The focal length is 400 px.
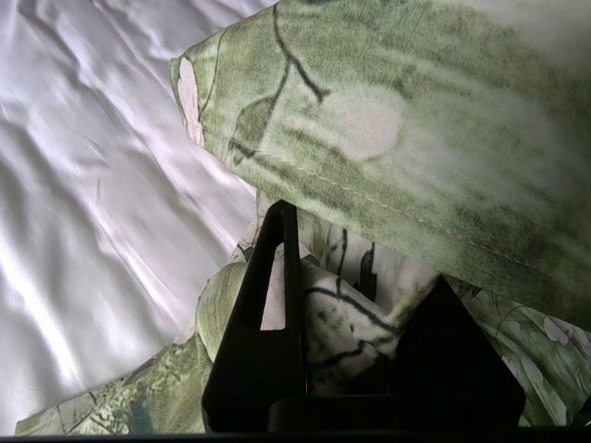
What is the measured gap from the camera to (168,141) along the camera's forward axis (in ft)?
1.06

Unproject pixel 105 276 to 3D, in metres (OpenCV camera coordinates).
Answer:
(-0.131, 0.038, 0.273)

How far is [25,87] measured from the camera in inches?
12.38

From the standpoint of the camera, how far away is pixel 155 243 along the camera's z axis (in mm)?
290

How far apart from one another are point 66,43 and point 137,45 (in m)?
0.06

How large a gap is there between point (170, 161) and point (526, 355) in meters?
0.34

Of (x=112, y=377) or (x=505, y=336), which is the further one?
(x=505, y=336)

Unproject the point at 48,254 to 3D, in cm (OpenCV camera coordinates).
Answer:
(-16.5, 2.2, 26.5)

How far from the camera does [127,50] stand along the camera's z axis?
350 mm

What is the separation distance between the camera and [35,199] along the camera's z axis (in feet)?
0.92

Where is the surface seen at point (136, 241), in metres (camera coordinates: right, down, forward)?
(-0.115, 0.015, 0.286)

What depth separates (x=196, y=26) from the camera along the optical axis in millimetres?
383

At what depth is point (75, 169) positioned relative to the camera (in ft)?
0.98

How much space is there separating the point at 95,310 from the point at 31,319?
0.122 ft

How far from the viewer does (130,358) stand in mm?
258

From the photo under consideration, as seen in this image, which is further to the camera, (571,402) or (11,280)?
(571,402)

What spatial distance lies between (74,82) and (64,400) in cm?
23.8

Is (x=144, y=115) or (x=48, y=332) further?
(x=144, y=115)

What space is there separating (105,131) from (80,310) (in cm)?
14.0

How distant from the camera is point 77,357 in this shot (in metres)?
0.25

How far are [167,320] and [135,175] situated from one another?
0.12 meters
